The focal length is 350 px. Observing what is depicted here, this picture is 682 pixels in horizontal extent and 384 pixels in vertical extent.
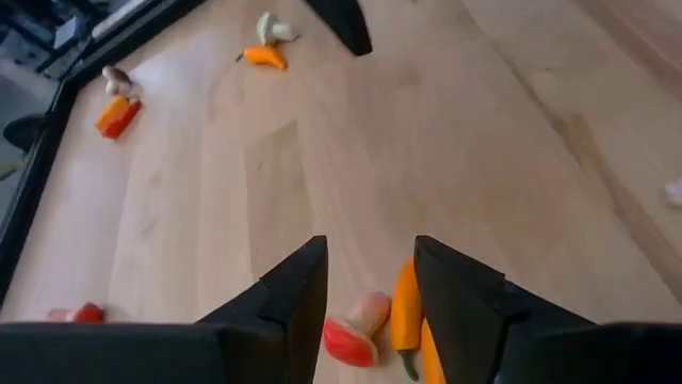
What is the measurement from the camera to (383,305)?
6.47 inches

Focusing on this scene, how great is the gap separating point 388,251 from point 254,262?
89 mm

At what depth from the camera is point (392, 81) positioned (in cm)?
23.3

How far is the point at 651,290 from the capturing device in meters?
0.128

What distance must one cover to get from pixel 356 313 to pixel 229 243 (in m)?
0.115

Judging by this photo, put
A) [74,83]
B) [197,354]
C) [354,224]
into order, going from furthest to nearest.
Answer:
1. [74,83]
2. [354,224]
3. [197,354]

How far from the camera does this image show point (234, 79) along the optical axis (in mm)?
326

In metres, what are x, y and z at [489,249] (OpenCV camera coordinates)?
(0.068, 0.025, 0.160)

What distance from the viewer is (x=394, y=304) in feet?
0.519

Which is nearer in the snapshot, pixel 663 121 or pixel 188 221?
pixel 663 121

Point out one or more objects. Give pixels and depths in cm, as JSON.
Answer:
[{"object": "red-capped mushroom", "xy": [357, 325], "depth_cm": 15.5}]

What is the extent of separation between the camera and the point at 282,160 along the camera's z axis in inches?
9.76

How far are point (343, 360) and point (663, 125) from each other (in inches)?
6.80

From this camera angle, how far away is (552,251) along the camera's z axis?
0.148 metres

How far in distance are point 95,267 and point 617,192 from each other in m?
0.370

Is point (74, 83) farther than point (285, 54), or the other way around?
point (74, 83)

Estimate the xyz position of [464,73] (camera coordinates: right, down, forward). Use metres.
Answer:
(0.073, -0.075, 0.210)

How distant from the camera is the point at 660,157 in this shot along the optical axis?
0.145 m
